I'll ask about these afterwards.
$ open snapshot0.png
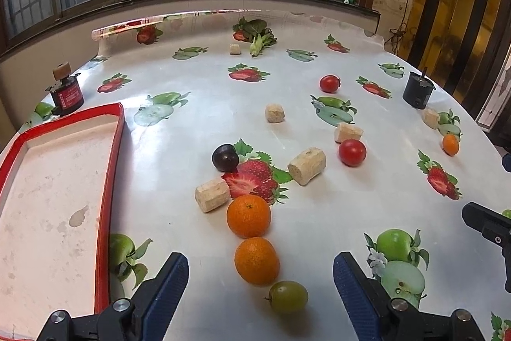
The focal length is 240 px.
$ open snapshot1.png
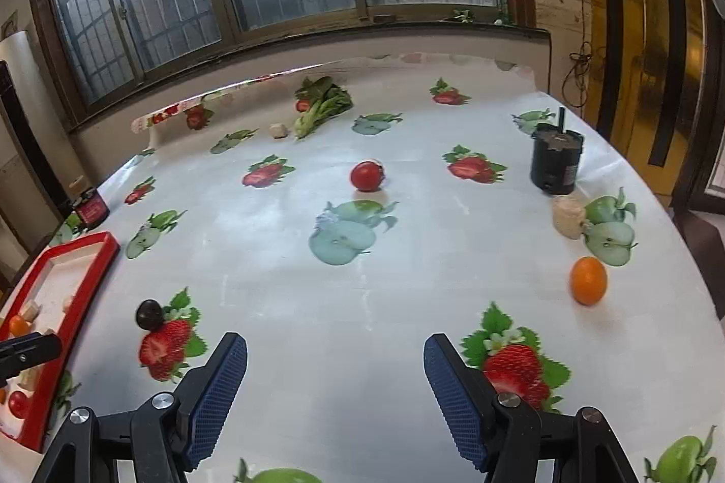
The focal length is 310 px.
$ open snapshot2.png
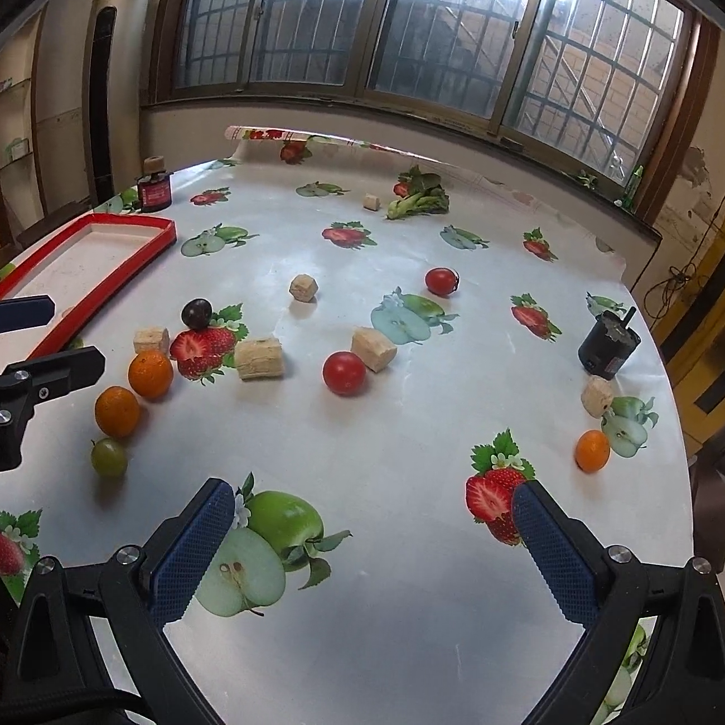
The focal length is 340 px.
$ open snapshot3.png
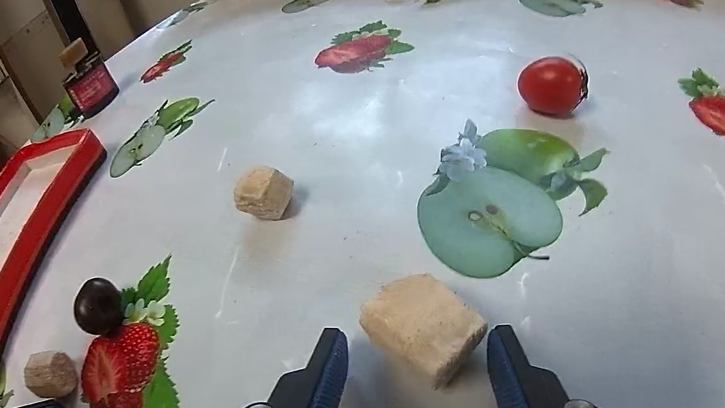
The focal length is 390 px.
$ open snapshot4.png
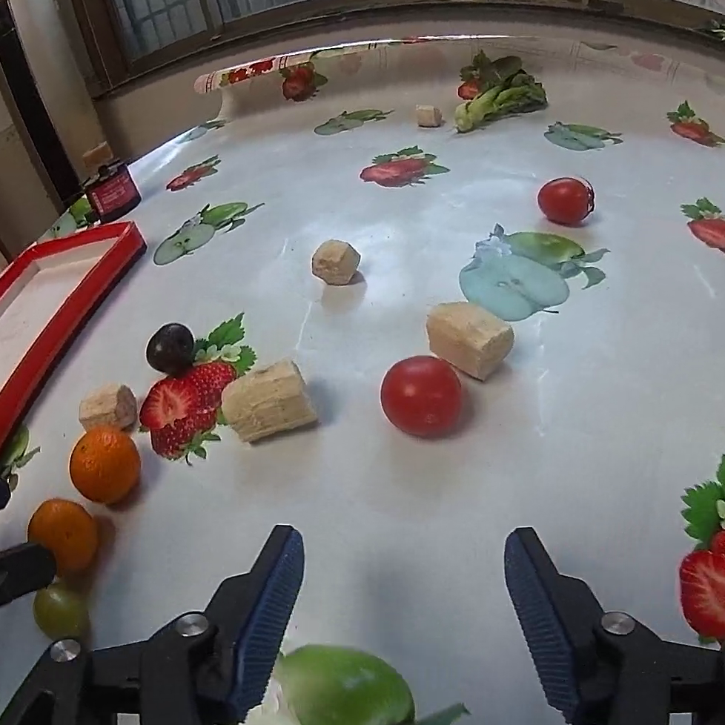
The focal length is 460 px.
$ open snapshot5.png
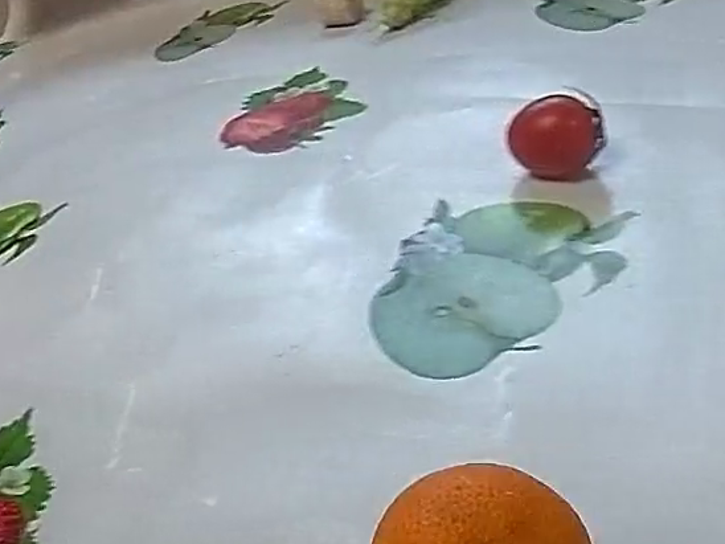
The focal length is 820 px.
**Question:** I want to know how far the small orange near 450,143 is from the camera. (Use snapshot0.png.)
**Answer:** 0.303 metres

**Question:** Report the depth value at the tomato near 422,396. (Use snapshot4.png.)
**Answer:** 0.171 metres

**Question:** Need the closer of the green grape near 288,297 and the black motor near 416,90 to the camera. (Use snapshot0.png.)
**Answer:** the green grape

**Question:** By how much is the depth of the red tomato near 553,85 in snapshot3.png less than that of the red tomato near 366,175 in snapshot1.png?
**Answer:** 0.138 metres

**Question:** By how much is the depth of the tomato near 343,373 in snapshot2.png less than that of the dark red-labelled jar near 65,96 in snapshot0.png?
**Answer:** 0.044 metres

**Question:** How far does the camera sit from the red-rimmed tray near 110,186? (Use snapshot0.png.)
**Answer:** 0.204 metres

